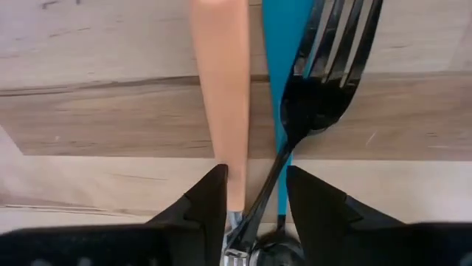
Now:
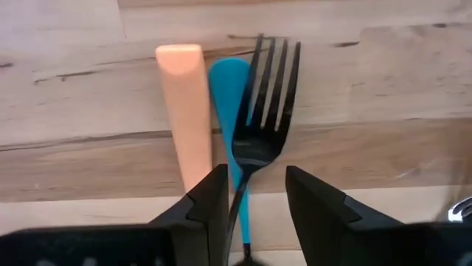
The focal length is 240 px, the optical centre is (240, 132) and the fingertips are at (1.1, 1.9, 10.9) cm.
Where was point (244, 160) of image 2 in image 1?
[292, 125]
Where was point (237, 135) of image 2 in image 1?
[288, 92]
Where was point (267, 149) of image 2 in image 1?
[324, 112]
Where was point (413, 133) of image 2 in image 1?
out of view
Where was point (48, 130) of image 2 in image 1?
[64, 71]
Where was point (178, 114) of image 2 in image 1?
[209, 63]
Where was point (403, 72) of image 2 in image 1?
out of view
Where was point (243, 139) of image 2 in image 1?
[295, 97]
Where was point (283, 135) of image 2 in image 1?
[351, 91]
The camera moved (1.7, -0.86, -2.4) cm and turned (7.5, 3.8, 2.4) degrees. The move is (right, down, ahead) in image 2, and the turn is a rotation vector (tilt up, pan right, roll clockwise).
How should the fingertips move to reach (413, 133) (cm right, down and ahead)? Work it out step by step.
In image 1: out of view, so can't triangulate
Depth ~ 12.2 cm
Right of the camera = (x - centre x) * depth / focal length = (413 - 240) * 12.2 / 240 = 8.8 cm
Down from the camera = (y - centre y) * depth / focal length = (133 - 132) * 12.2 / 240 = 0.1 cm
Offset = (right, down, depth) - fingertips = (8.8, 0.1, 12.2) - (1.1, 1.9, 10.9) = (7.7, -1.8, 1.3) cm
Is that point where the fingertips would close? no
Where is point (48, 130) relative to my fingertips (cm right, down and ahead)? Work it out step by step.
In image 1: (64, 71)
Lens distortion: small
With the camera's turn undone = (64, 71) rotated by (-7.5, -3.8, -2.4) degrees = (41, 109)
Parallax in y = 109 - 130 = -21 px
Pixels from centre = 109 - 132 = -23 px
Depth = (focal length * move down - pixels from centre * move ahead) / parallax = (240 * (-0.86) - (-23) * (-2.4)) / (-21) = (-206.4 - 55.2) / (-21) = -261.6 / (-21) = 12.5 cm
Right of the camera ~ -10.2 cm
Down from the camera ~ -0.1 cm
Offset = (right, down, depth) - fingertips = (-10.2, -0.1, 12.5) - (1.1, 1.9, 10.9) = (-11.3, -2.0, 1.6) cm
Is that point where the fingertips would close? no
